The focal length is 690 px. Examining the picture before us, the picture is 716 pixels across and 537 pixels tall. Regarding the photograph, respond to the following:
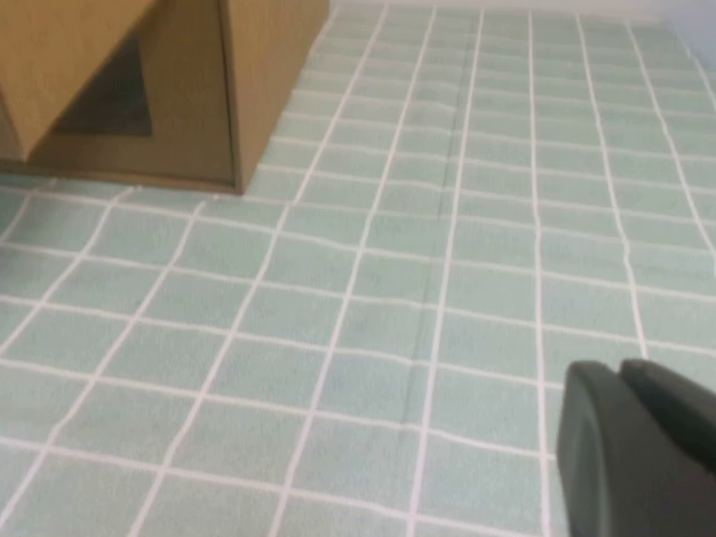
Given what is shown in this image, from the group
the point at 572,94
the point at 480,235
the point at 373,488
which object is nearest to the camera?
the point at 373,488

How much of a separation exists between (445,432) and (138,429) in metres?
0.123

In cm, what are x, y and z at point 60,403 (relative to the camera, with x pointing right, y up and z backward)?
(-12.3, -5.6, -28.6)

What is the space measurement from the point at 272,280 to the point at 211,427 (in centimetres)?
9.6

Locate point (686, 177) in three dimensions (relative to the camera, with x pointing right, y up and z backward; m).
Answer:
(0.208, 0.058, -0.444)

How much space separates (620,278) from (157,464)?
24.4 centimetres

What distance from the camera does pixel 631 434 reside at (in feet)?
0.284

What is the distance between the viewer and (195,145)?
418mm

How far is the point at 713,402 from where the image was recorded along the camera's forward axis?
96 mm

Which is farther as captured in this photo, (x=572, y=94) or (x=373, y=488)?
(x=572, y=94)

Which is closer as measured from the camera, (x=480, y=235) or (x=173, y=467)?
(x=173, y=467)

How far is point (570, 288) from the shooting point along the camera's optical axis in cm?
35.3

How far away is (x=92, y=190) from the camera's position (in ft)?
1.373

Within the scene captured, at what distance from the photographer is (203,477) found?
0.259 metres

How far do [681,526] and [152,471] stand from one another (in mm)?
230

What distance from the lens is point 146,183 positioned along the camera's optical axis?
0.423 m

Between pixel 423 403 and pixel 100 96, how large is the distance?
0.270 m

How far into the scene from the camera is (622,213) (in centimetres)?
41.1

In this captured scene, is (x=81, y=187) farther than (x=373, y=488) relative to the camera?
Yes

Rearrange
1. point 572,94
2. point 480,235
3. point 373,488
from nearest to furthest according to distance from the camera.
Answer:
point 373,488 → point 480,235 → point 572,94

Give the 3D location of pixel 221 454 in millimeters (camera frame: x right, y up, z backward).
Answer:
(-53, -72, -267)

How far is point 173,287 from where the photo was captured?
347 mm
